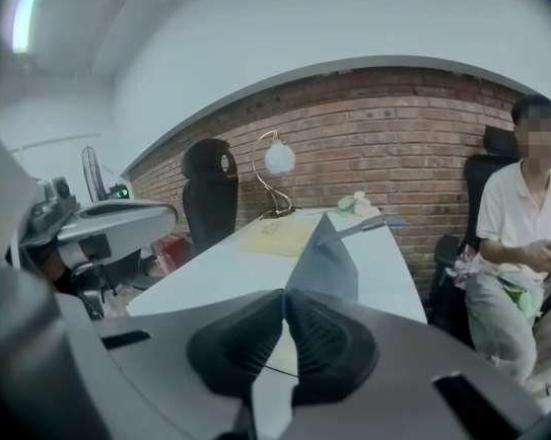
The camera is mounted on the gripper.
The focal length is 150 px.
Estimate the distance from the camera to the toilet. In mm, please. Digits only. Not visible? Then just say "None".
None
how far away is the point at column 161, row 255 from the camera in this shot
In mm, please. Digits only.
1500
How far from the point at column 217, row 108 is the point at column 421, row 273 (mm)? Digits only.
1629
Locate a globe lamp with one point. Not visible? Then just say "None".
column 279, row 159
